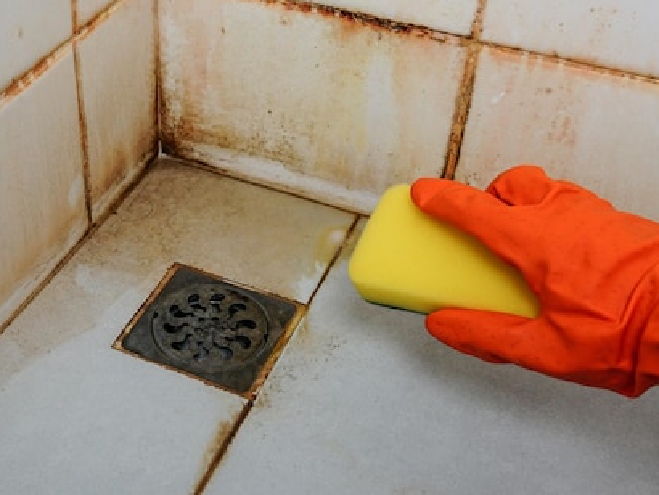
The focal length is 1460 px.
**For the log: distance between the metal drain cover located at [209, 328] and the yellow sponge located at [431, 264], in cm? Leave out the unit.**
14.8

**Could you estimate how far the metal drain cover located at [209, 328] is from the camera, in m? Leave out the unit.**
0.875

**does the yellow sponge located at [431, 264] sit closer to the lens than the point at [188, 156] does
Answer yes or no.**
yes

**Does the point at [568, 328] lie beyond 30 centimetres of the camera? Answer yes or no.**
yes

